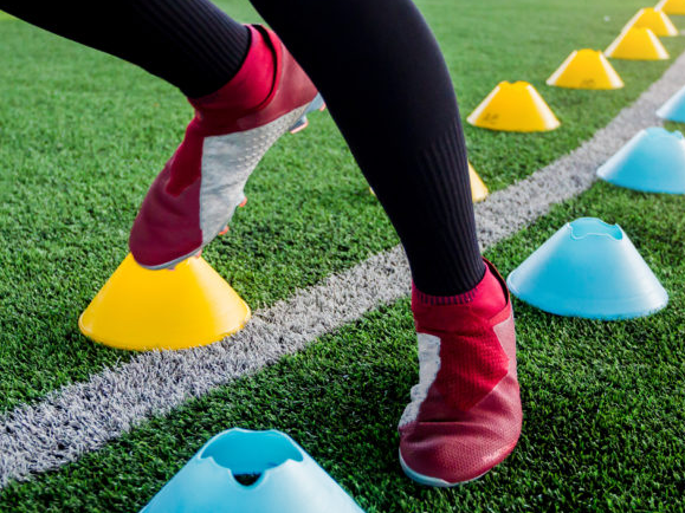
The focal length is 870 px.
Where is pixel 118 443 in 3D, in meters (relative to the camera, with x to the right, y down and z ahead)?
(-0.35, 0.29, 1.34)

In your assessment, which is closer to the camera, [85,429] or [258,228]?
[85,429]

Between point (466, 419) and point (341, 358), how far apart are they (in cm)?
39

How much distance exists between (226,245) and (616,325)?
945mm

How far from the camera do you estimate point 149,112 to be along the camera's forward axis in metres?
3.44

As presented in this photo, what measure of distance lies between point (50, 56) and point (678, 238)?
3.58 metres

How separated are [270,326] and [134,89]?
2.46m

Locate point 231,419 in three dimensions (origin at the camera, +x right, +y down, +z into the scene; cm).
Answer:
(-18, 27, 141)

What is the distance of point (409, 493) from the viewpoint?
1.24 metres

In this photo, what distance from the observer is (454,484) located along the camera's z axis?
1239mm

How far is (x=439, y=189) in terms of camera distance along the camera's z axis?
1.19 m

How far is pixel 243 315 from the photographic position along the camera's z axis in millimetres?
1760

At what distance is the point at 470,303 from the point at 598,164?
1.81m

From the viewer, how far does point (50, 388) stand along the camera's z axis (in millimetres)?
1497

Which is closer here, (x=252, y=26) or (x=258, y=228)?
(x=252, y=26)

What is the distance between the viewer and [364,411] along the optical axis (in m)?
1.44

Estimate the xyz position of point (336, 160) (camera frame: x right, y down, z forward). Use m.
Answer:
(-0.02, -0.31, 2.83)

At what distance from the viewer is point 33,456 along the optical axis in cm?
130

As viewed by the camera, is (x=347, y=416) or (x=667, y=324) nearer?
(x=347, y=416)

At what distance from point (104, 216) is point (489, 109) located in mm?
1594

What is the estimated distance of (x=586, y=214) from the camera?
2399 mm

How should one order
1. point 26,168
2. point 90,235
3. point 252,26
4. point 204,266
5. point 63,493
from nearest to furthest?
1. point 63,493
2. point 252,26
3. point 204,266
4. point 90,235
5. point 26,168

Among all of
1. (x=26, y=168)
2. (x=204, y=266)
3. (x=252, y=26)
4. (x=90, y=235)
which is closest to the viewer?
(x=252, y=26)
